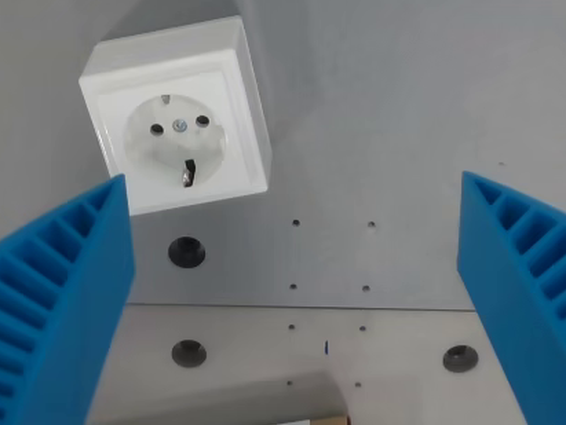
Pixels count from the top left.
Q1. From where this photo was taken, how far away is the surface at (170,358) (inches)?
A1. approximately 17.1 in

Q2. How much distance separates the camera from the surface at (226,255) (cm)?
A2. approximately 40.5 cm

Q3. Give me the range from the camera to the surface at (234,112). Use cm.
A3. approximately 31.9 cm

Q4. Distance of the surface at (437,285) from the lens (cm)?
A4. approximately 41.4 cm

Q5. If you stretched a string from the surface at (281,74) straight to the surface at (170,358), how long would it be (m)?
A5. approximately 0.165 m

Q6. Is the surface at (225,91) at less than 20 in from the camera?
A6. yes

